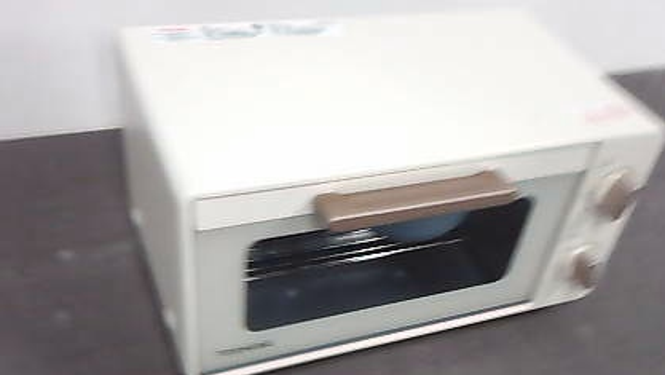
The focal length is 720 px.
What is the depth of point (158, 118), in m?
0.448
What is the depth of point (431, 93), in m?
0.514
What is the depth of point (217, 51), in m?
0.517
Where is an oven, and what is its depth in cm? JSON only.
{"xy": [378, 184], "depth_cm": 44.8}
